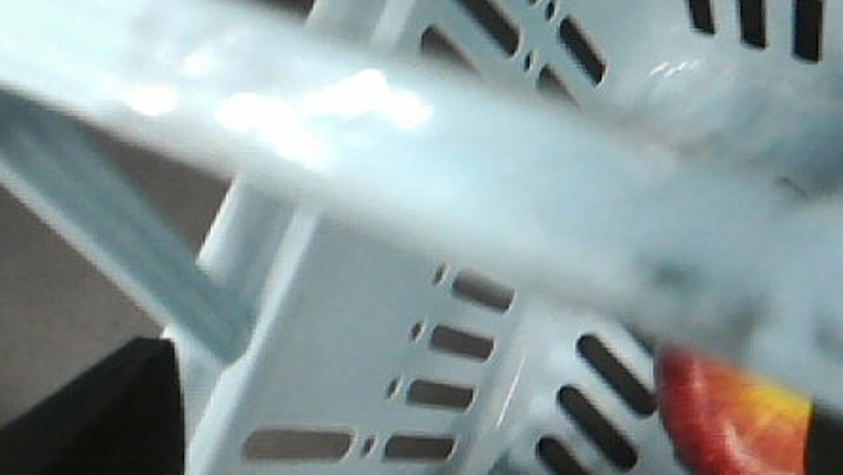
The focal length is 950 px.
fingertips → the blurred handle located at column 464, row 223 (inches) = 2.0
